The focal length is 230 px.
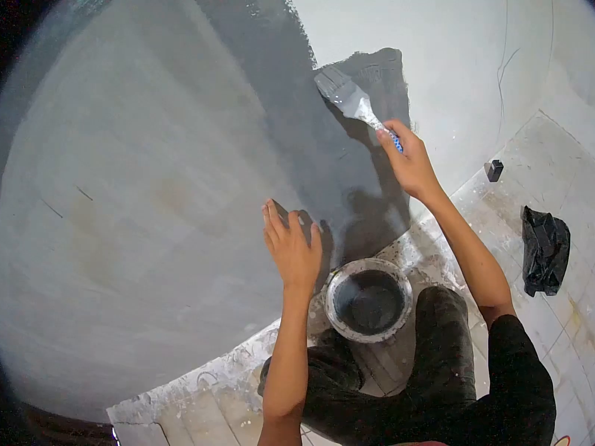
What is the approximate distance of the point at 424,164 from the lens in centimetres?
30.0

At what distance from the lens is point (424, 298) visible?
0.592m

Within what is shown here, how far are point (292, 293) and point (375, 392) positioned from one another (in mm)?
641

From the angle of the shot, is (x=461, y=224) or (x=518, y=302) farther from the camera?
(x=518, y=302)

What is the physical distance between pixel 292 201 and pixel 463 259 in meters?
0.367

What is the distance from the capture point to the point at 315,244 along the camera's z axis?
0.443 meters

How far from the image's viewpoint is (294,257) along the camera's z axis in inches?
16.50

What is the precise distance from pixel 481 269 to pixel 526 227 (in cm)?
78.5

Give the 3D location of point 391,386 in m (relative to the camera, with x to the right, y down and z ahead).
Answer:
(0.340, 0.623, 0.651)

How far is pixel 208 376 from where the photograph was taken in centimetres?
89.5

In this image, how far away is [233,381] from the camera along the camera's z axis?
857 millimetres

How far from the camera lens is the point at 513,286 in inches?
23.20

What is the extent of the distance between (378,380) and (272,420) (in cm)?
58.6

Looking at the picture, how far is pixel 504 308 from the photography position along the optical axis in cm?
23.4

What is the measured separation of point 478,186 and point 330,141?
882 mm

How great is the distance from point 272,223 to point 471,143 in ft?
3.534

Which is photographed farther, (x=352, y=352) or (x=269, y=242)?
(x=352, y=352)

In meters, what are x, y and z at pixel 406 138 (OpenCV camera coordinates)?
(0.161, -0.130, 0.301)

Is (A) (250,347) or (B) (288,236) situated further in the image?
(A) (250,347)

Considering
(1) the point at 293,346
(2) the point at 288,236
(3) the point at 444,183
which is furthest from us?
(3) the point at 444,183

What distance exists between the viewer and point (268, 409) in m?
0.291

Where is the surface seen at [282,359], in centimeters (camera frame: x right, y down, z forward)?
(-3.1, 23.4, 34.3)

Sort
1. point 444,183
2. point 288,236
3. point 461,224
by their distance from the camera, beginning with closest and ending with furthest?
point 461,224
point 288,236
point 444,183
